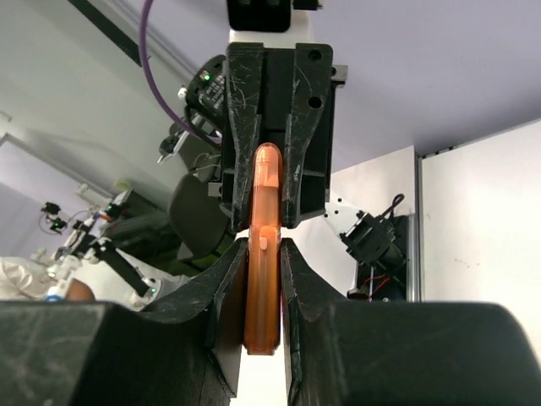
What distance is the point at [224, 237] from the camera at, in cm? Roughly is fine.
It's 179 cm away.
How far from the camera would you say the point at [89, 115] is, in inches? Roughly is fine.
About 93 in.
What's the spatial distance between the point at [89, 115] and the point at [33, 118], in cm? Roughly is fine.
The distance is about 36 cm.
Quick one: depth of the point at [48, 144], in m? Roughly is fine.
Close to 2.42 m.
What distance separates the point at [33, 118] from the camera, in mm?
I'd say 2287 mm.
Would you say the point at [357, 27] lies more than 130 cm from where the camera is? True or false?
False.
